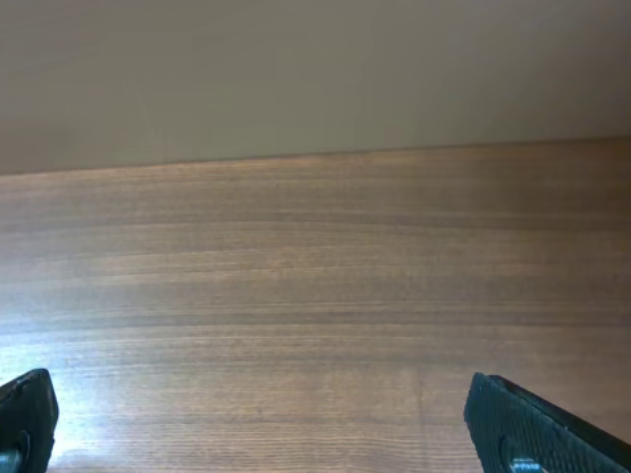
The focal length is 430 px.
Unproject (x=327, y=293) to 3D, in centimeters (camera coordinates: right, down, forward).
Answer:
(1.2, 6.5, 48.6)

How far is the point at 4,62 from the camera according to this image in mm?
409

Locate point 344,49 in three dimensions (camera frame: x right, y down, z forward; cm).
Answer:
(2.9, -19.3, 44.6)

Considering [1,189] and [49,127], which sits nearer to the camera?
[49,127]

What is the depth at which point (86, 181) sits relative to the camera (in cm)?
55.3

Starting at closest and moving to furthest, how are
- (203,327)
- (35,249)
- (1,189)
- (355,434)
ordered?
1. (355,434)
2. (203,327)
3. (35,249)
4. (1,189)

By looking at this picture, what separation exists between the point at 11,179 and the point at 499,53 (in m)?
0.631

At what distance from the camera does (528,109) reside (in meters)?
0.553

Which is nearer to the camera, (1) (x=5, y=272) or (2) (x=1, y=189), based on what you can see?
(1) (x=5, y=272)

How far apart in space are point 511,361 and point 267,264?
27.5cm

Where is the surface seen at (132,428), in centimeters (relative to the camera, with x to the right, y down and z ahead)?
(-18.0, 19.0, 40.7)

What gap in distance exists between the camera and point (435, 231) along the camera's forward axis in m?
0.531

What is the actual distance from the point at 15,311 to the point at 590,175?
2.377 feet

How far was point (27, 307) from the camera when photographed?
0.464 metres

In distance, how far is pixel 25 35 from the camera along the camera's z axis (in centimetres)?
38.7

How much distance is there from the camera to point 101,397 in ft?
1.378

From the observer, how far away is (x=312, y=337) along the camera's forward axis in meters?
0.461

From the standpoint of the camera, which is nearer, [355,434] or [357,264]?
[355,434]

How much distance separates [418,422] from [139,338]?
299mm

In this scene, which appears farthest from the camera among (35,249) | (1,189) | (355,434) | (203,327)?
(1,189)

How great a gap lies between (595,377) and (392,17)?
407 mm

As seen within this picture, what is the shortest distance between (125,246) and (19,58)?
0.753ft

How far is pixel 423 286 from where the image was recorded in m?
0.495
